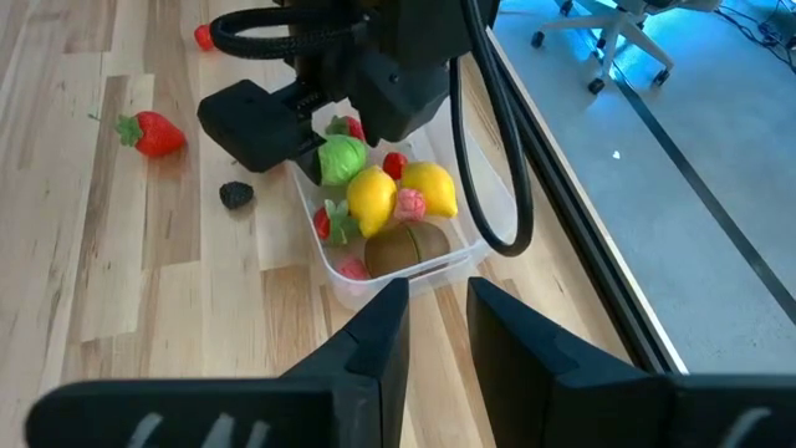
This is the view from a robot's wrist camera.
Tapping the red berry at [396, 161] on its left side as the camera sees it: will that move the red berry at [396, 161] away from the dark berry at [236, 193]?
A: yes
B: no
Answer: A
Does a tool sliding straight from the dark berry at [236, 193] to the red berry at [396, 161] move toward the image's left edge?
A: yes
B: no
Answer: B
